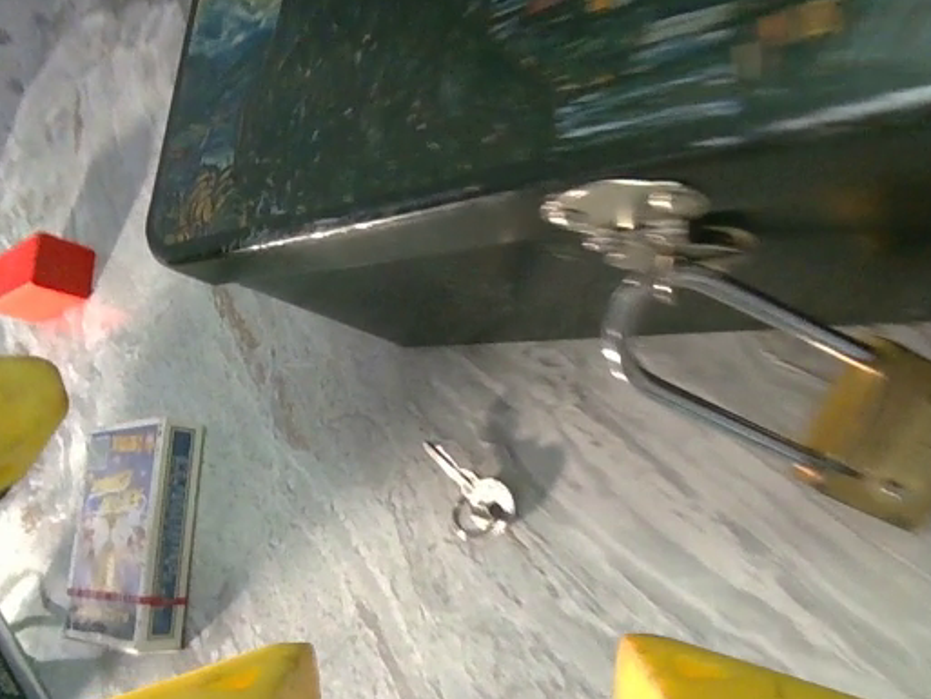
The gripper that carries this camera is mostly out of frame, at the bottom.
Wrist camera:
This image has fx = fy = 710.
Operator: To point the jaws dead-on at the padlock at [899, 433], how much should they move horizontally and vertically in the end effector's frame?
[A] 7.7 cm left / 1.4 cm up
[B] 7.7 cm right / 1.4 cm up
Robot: B
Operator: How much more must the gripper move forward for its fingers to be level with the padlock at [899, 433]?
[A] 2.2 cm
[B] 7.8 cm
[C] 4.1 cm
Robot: C
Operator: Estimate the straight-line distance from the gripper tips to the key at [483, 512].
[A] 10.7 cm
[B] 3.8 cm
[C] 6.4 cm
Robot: A
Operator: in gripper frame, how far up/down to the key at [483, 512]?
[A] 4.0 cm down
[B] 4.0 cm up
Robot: A
